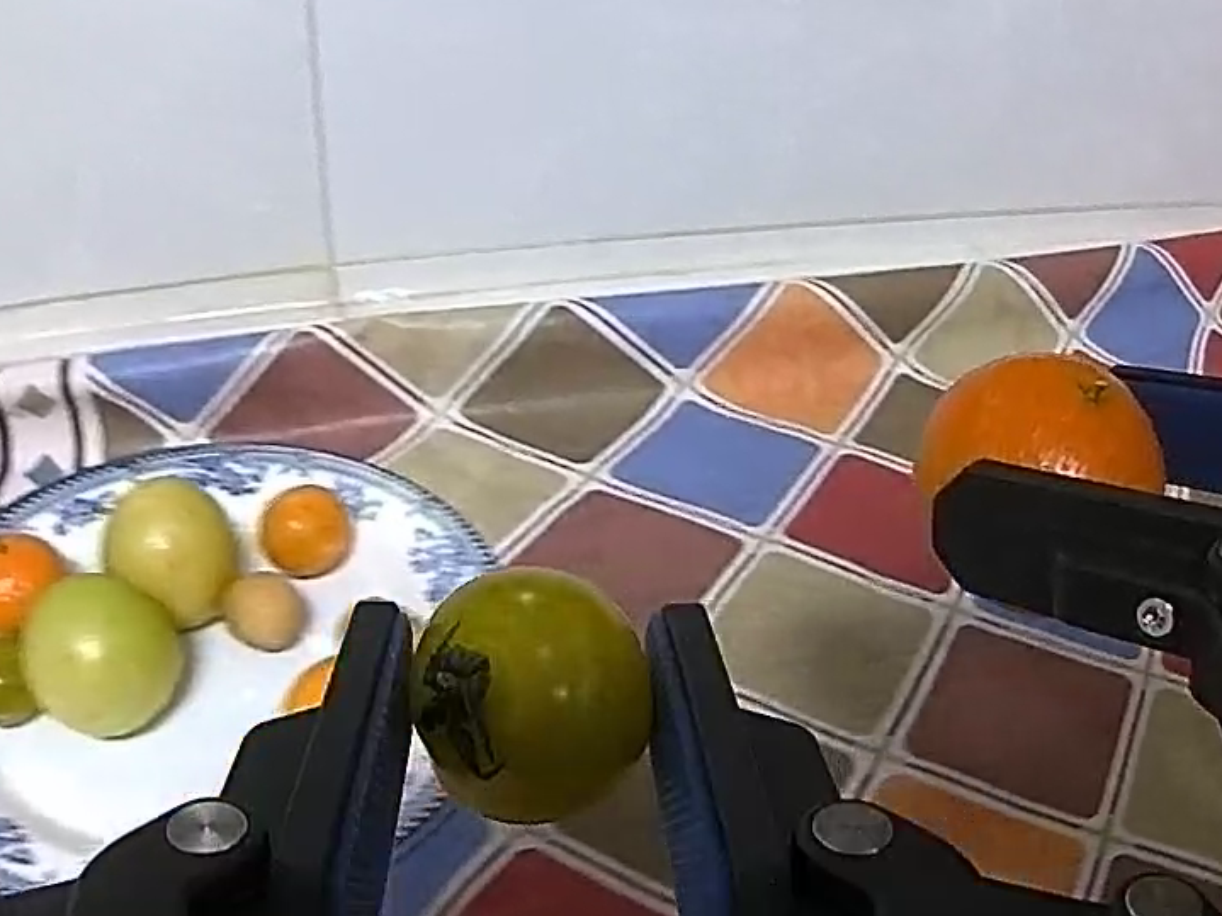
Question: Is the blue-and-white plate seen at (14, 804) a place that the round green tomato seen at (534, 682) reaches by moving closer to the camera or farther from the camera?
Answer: farther

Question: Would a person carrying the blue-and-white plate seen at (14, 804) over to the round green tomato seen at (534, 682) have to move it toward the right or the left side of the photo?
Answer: right

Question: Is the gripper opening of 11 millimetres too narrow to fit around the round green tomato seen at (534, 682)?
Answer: Yes.

